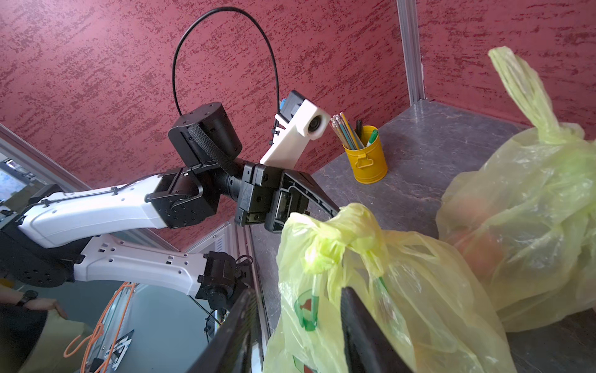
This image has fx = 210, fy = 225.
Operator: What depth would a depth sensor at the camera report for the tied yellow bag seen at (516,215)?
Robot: ~243 mm
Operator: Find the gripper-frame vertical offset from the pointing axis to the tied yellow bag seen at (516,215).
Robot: Down by 53 mm
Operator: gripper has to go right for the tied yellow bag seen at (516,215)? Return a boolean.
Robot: True
